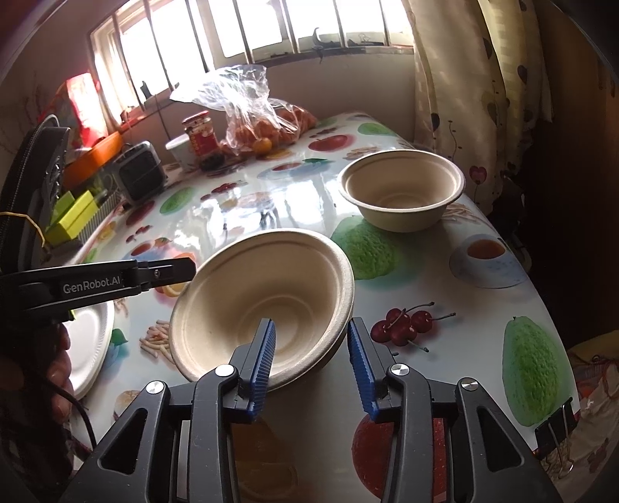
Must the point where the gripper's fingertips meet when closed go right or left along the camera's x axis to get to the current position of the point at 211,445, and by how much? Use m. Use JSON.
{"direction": "left", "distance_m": 0.026}

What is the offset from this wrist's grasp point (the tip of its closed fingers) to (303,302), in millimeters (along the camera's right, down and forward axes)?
(-5, -6, 52)

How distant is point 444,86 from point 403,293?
469 millimetres

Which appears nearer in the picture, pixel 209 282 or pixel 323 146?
pixel 209 282

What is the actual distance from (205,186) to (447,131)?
514 millimetres

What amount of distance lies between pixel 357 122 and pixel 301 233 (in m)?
0.455

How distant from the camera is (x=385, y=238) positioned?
0.749 feet

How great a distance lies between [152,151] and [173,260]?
0.460 metres

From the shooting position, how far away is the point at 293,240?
0.180m

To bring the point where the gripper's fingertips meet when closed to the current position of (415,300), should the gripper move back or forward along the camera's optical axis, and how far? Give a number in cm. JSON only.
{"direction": "forward", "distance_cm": 4.6}

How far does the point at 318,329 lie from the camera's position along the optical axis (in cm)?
16.1

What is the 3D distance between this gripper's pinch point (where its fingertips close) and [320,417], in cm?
6.5

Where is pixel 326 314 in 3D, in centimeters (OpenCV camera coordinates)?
(1.2, 3.5, 16.2)

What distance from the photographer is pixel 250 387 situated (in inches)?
2.84

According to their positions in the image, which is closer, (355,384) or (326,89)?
(355,384)

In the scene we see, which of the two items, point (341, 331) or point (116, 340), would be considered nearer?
point (341, 331)

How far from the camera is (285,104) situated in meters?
0.472

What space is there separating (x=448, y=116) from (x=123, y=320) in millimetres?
663

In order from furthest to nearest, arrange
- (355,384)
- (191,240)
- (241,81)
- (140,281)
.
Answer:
(241,81), (191,240), (355,384), (140,281)

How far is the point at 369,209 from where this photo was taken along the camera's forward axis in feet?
0.618

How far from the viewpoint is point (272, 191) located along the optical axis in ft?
1.111

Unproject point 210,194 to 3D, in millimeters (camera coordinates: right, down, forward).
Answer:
(-173, -121, 381)

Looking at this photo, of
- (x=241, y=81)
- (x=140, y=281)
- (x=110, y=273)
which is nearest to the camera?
(x=110, y=273)

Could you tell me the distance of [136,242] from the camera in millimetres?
337

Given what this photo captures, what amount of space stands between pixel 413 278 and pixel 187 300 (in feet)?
0.601

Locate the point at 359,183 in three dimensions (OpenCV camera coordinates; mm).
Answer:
(57, -89, 252)

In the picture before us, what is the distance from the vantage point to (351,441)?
118 mm
